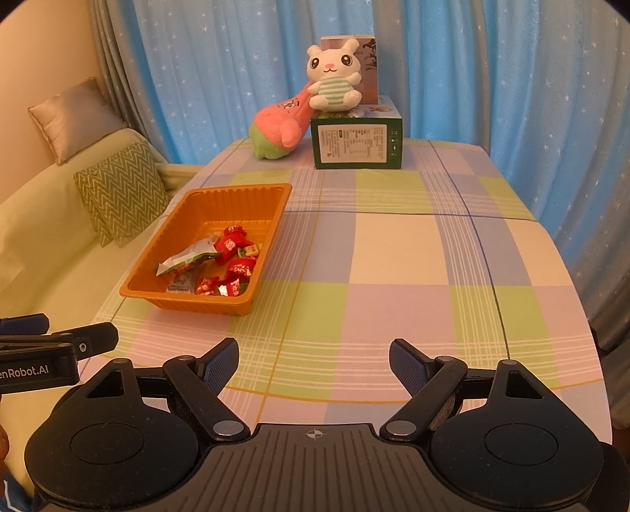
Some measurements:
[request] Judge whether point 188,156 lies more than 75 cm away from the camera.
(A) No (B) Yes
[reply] B
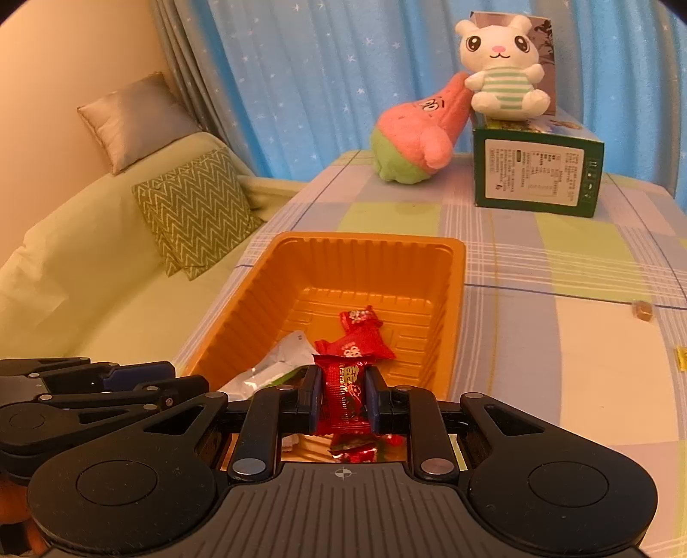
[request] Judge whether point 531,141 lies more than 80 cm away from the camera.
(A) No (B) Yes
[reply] A
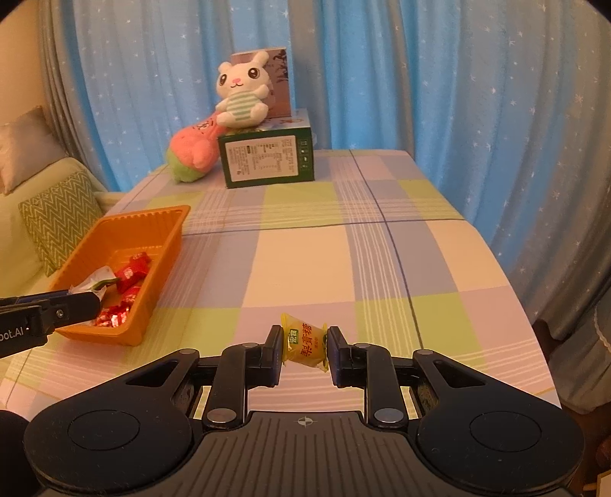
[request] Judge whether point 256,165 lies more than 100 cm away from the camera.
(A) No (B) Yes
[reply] A
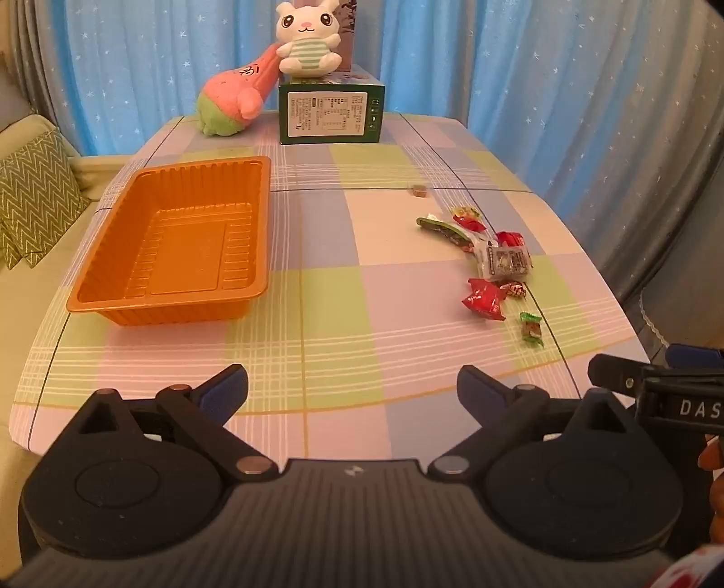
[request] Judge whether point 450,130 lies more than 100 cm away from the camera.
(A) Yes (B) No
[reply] B
